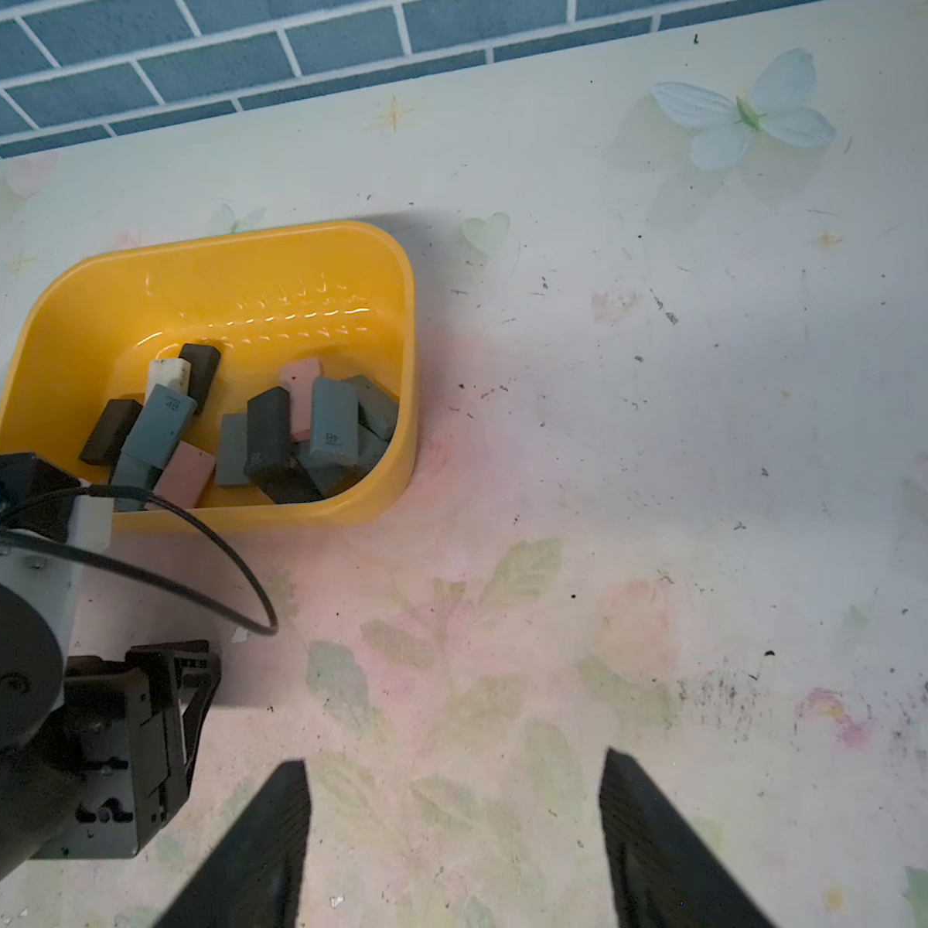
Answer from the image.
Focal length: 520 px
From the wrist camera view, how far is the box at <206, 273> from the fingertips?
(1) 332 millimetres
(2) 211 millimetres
1
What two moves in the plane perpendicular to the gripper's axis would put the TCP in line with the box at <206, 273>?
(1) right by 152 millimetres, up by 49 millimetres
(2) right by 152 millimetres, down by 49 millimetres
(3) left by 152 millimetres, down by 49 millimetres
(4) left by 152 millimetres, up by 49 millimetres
4
